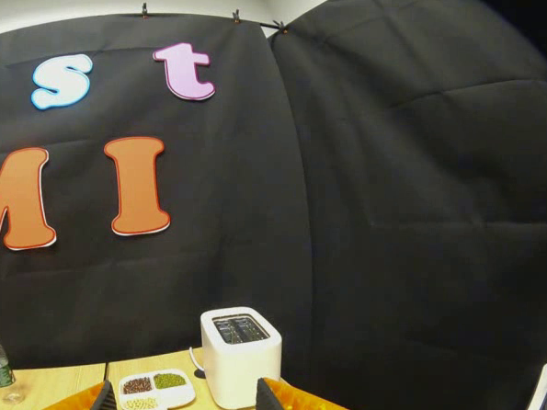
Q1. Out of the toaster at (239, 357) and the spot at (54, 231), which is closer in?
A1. toaster at (239, 357)

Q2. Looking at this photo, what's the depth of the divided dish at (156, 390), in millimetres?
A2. 446

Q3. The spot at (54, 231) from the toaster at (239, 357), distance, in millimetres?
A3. 607

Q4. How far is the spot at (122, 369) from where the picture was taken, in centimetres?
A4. 53.9

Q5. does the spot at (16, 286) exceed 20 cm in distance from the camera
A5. Yep.

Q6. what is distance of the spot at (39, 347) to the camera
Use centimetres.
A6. 53.5

